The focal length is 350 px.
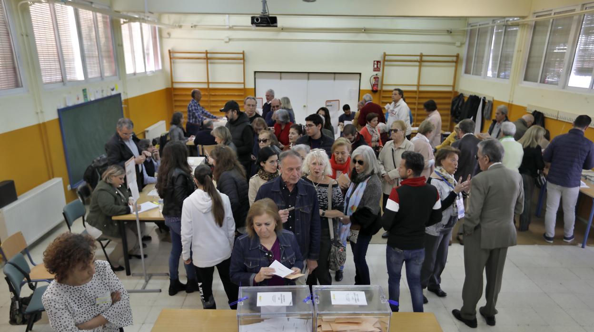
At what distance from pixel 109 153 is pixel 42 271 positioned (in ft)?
5.64

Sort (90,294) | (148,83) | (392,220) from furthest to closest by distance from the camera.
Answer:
(148,83), (392,220), (90,294)

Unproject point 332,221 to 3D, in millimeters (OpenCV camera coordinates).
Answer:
(317, 499, 3119)

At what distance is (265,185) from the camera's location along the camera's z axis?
9.12 feet

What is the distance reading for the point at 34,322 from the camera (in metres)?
3.22

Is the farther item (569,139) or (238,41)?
(238,41)

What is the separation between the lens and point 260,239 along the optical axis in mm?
2375

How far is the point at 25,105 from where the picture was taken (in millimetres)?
4863

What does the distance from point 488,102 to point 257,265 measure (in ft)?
27.5

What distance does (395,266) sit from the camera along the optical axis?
9.91 feet

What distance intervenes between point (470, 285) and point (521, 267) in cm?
170

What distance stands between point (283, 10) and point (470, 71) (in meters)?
6.12

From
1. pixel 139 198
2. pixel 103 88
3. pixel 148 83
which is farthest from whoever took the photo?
pixel 148 83

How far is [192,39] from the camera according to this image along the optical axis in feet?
34.3

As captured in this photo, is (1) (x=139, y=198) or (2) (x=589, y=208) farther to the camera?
(2) (x=589, y=208)

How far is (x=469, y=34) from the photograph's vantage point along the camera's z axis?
1027 cm

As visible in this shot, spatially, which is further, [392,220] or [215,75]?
[215,75]

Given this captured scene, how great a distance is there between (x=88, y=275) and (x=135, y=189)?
5.62 ft

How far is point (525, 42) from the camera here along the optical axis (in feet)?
24.7

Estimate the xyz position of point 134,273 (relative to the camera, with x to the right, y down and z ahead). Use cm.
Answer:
(-190, 126, 409)

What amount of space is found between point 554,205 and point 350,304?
4477 millimetres

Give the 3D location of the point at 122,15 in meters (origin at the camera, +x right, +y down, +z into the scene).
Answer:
(-3.42, -2.94, 6.83)

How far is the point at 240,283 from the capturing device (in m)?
2.36
